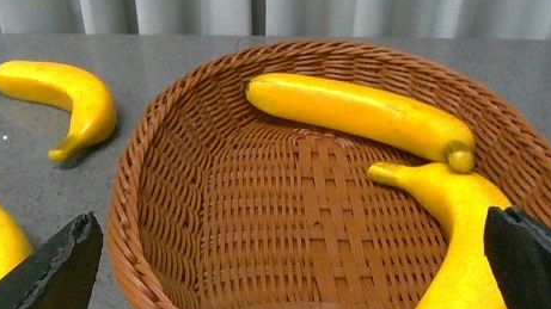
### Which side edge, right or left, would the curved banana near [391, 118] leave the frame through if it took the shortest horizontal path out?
right

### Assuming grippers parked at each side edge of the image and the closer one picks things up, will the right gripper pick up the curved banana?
yes

